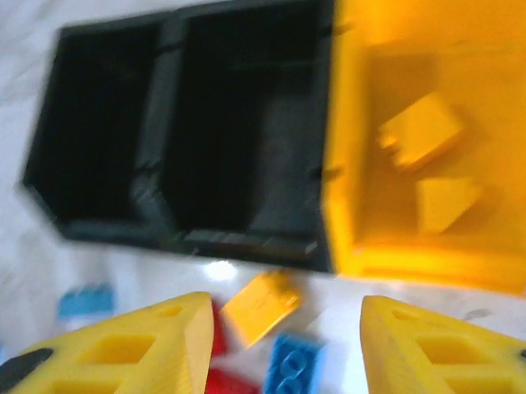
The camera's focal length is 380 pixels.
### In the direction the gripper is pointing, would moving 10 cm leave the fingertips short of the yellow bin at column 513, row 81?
yes

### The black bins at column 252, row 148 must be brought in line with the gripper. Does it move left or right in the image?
right

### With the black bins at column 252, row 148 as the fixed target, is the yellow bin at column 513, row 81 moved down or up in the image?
down

